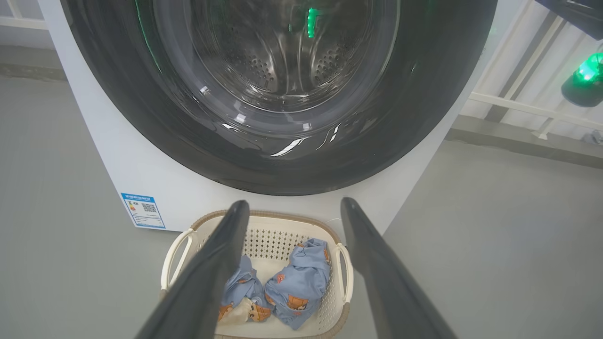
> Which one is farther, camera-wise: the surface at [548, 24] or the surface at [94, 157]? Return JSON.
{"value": "surface at [548, 24]"}
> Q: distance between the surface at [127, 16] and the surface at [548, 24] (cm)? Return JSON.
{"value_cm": 146}
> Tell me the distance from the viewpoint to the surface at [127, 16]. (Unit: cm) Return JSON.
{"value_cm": 26}
